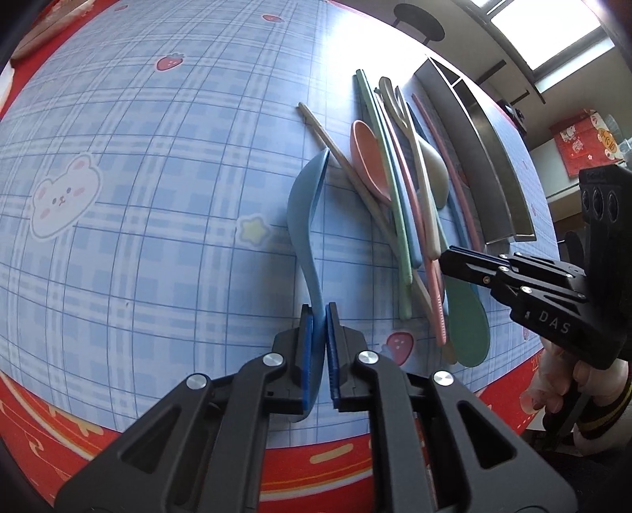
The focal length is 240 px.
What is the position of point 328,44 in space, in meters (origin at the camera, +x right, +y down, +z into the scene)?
(0.015, -0.251, 0.211)

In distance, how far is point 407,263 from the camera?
132mm

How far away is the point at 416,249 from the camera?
13.5 cm

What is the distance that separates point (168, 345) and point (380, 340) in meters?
0.124

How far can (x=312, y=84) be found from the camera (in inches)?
7.02

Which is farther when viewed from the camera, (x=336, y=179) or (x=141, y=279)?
(x=336, y=179)

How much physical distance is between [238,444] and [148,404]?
0.089 m

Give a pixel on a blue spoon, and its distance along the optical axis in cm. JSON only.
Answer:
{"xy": [306, 205], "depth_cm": 11.6}

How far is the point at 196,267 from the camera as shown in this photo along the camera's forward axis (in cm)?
11.5

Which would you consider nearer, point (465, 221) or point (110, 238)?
point (110, 238)

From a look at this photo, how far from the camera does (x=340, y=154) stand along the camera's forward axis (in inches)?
6.33

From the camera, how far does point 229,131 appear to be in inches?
5.47

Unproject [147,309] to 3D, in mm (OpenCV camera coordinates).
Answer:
(-85, 28, 100)

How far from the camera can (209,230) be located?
0.400 feet

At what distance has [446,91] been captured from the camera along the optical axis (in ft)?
0.741

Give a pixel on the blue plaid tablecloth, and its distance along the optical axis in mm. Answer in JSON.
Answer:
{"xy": [138, 177], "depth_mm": 110}

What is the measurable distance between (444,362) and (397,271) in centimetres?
8.9

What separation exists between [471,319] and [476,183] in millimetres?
165

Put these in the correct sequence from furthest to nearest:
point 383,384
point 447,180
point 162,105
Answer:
point 447,180
point 162,105
point 383,384
